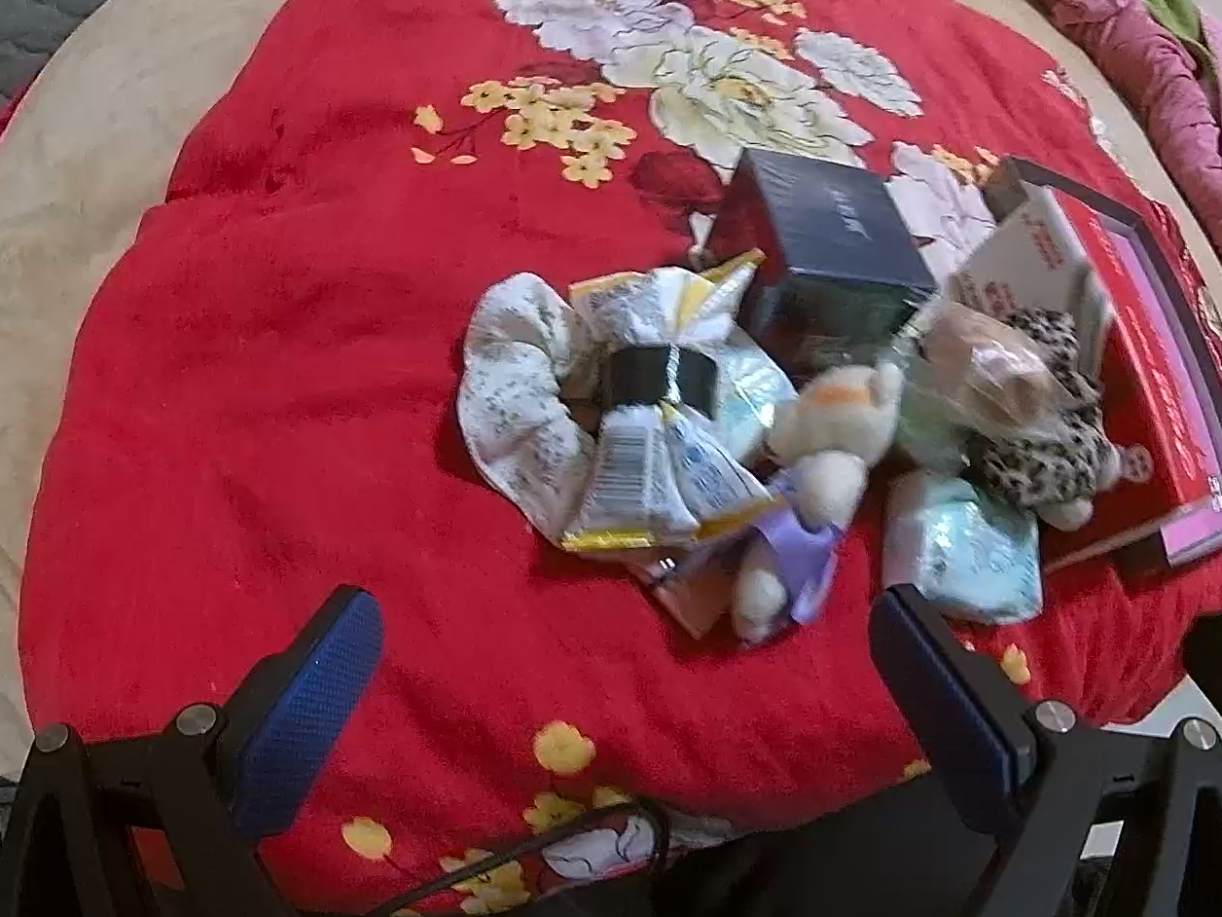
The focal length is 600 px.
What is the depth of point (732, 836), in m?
0.196
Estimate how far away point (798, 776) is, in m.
0.189
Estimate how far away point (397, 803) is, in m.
0.158
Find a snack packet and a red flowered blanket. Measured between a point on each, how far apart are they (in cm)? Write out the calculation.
Snack packet: pixel (665, 483), depth ≈ 17.9 cm
Red flowered blanket: pixel (509, 78), depth ≈ 30.8 cm
Gap in the image plane ≈ 23.5 cm
Depth gap = 30.8 - 17.9 = 12.9 cm
Total distance = √(gap in the image plane² + depth gap²) = √(23.5² + 12.9²) = 26.8 cm
